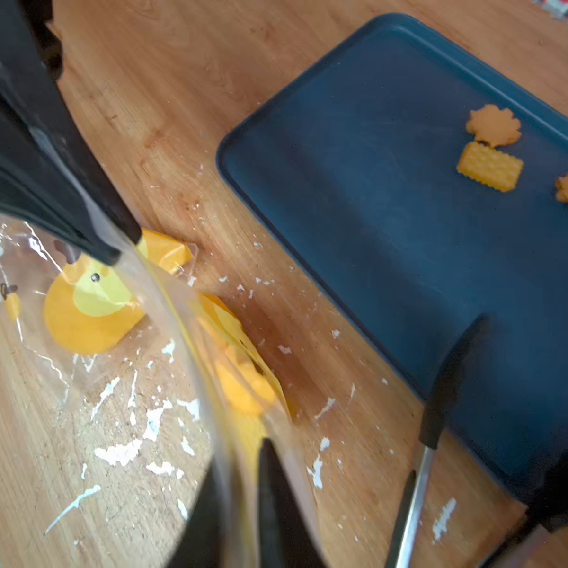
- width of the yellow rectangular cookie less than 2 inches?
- Yes.
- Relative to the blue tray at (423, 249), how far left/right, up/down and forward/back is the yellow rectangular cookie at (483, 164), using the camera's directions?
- Right by 2.3 inches / up by 2.9 inches / forward by 0.3 inches.
